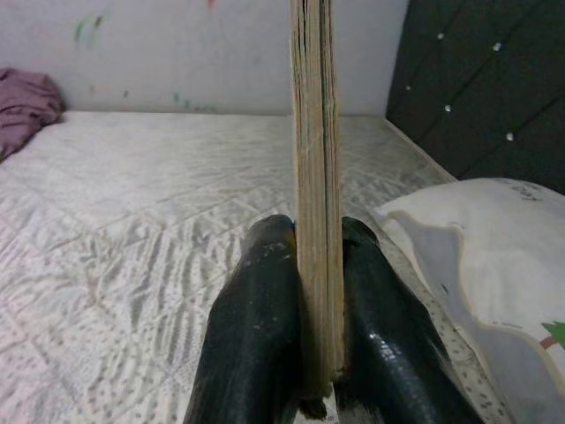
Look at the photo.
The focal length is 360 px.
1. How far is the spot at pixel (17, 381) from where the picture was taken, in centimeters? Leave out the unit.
45.8
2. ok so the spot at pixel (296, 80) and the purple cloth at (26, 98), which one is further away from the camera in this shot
purple cloth at (26, 98)
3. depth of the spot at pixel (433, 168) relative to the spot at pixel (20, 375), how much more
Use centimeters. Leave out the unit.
60.9
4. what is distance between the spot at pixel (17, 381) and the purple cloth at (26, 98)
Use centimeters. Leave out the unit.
104.1
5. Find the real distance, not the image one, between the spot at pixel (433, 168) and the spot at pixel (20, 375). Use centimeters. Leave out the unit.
105.7
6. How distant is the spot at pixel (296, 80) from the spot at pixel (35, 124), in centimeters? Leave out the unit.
133.4
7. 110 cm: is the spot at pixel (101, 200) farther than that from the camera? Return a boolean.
False
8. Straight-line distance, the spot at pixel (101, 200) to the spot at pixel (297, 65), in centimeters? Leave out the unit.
85.7
